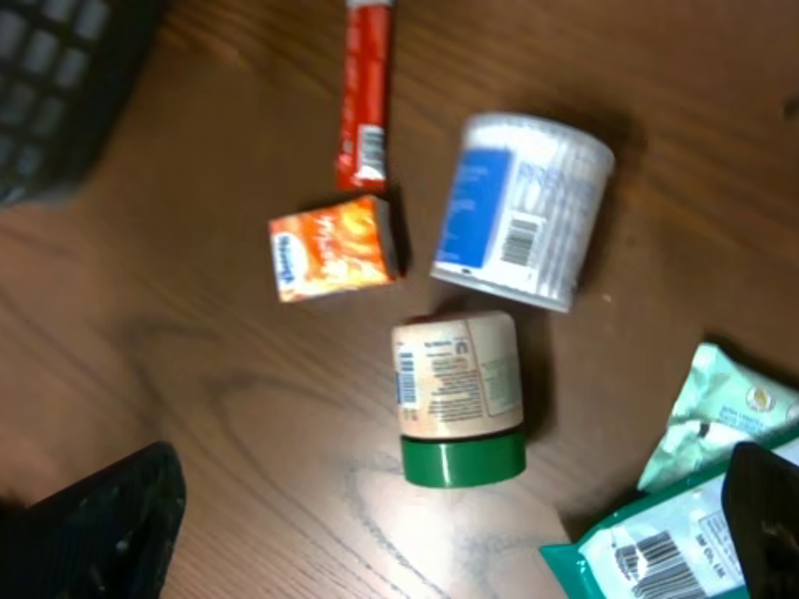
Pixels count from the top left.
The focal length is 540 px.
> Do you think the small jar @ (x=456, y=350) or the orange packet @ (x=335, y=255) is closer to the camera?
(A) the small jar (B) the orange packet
(A) the small jar
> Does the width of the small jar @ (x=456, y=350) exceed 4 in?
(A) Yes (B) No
(B) No
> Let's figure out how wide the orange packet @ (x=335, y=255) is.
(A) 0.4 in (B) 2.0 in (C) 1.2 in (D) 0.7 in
(B) 2.0 in
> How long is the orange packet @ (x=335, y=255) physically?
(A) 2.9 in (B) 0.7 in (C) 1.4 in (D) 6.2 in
(A) 2.9 in
